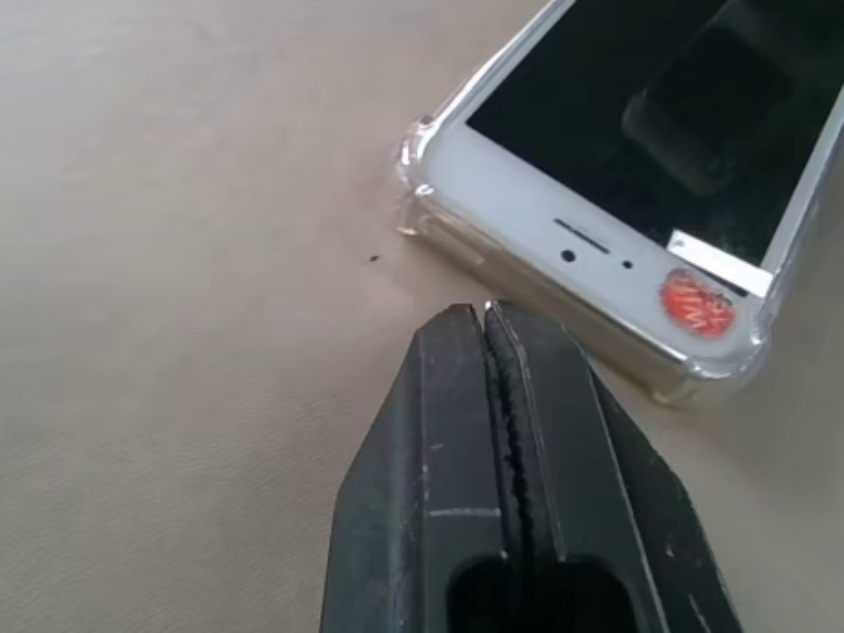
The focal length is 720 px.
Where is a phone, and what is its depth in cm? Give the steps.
Pixel: (627, 165)
Edge pixels: (530, 23), (811, 211)
Apparent size = √((811 - 530)² + (211 - 23)²) = 338 px
Actual size ≈ 5.8 cm
Depth = focal length · actual size / apparent size = 720 · 5.8 / 338 = 12.4 cm
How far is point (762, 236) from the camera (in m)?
0.114
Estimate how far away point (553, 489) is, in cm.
6.0
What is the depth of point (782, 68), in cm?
13.5
